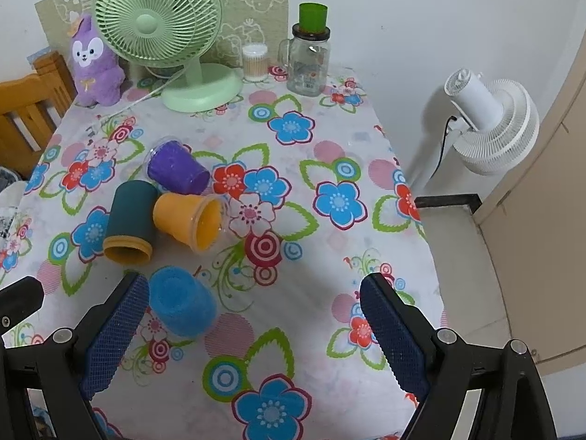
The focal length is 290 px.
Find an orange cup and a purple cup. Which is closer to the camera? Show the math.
Orange cup: pixel (188, 221), depth ~ 32.2 cm
Purple cup: pixel (177, 165), depth ~ 38.5 cm
Depths: 32.2 < 38.5
Closer to the camera: orange cup
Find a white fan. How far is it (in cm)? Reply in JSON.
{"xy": [488, 126], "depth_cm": 52.6}
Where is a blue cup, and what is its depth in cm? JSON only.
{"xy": [181, 306], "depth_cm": 25.2}
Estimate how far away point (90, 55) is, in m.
0.495
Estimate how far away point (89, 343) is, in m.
0.067
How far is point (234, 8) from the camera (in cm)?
52.4
